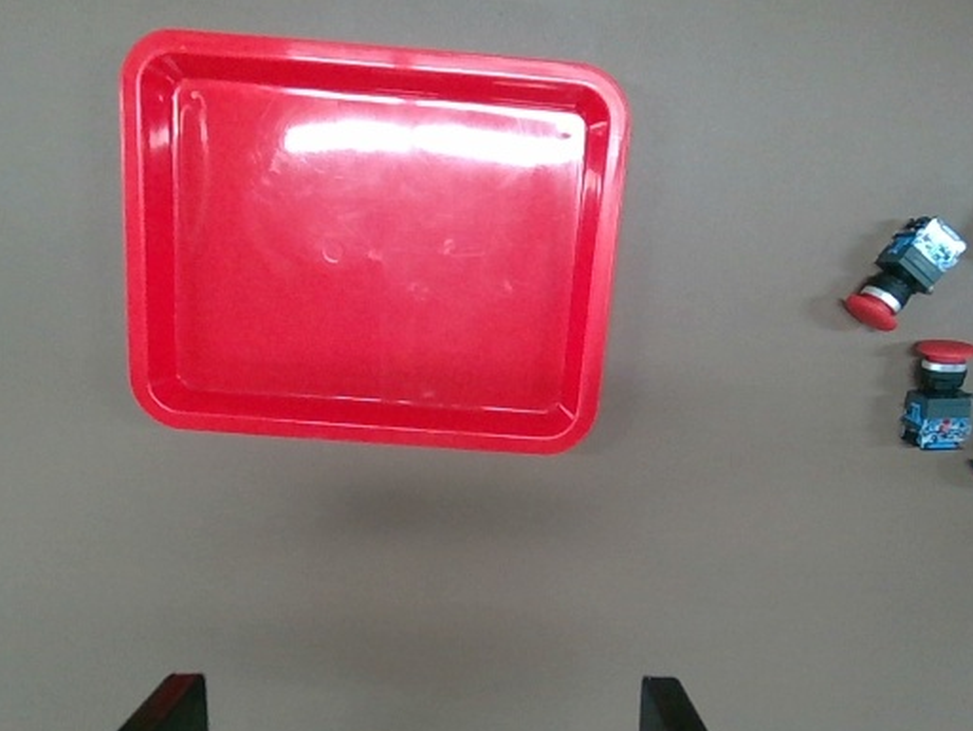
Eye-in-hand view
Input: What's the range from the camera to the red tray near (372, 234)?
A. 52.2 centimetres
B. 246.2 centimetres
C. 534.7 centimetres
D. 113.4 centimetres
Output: A
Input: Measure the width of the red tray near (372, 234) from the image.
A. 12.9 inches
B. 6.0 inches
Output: A
